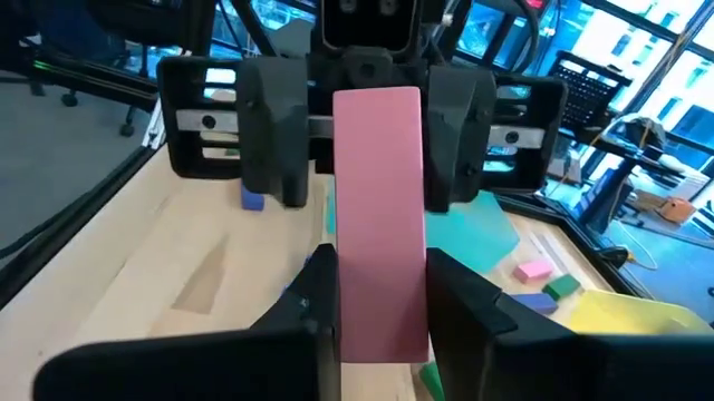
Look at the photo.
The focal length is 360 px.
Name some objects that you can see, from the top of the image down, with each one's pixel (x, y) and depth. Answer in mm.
1. brown cardboard box: [645, 201]; 3788 mm
2. brown cardboard box: [678, 211]; 3914 mm
3. teal plastic sheet: [479, 234]; 452 mm
4. green block: [565, 285]; 523 mm
5. yellow plastic bowl: [601, 312]; 412 mm

